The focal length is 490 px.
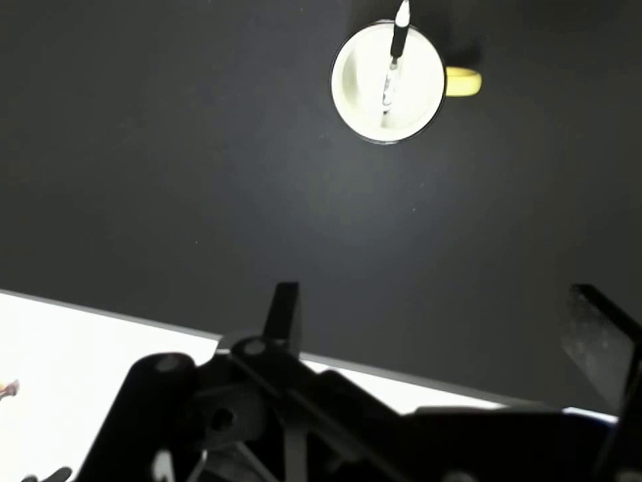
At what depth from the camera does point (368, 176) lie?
523mm

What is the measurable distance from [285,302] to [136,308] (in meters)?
0.560

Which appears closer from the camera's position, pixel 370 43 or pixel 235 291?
pixel 370 43

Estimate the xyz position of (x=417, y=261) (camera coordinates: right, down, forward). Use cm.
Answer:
(11.1, 2.3, 55.8)

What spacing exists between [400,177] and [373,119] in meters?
0.120

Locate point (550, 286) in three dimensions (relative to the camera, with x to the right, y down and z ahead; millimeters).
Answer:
(261, 52, 547)

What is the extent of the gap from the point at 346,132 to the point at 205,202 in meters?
0.182

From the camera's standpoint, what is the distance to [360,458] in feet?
0.254

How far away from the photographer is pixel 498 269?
0.546 meters

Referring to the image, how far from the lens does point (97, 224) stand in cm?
60.0

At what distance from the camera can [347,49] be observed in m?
0.391

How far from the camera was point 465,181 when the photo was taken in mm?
509

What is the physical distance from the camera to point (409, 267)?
56.2cm

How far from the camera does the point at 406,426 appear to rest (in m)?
0.082

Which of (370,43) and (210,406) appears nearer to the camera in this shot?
(210,406)

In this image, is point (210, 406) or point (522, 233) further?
point (522, 233)

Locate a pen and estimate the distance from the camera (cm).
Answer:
(396, 53), 38.6 cm

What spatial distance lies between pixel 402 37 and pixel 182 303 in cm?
42.3
